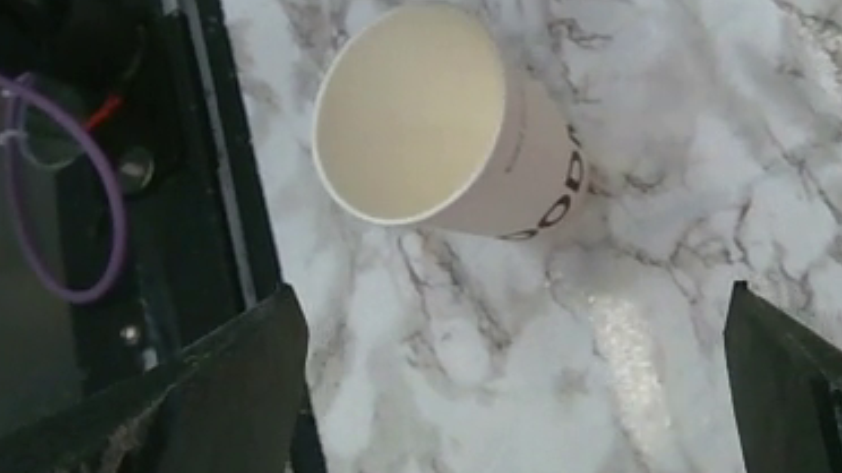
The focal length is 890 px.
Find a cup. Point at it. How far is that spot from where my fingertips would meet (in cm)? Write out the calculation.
Where the fingertips would meet: at (513, 321), depth ≈ 14.9 cm
Cup: at (435, 136), depth ≈ 33.6 cm
Forward = object depth - fingertip depth = 33.6 - 14.9 = 18.7 cm
Right of the fingertips ≈ -3.7 cm
Down from the fingertips ≈ -4.5 cm
Straight-line distance = √(forward² + right² + down²) = √(18.7² + (-3.7)² + (-4.5)²) = 19.6 cm
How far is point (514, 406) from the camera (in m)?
0.411
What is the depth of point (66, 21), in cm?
51.7
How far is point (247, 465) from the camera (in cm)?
12.1
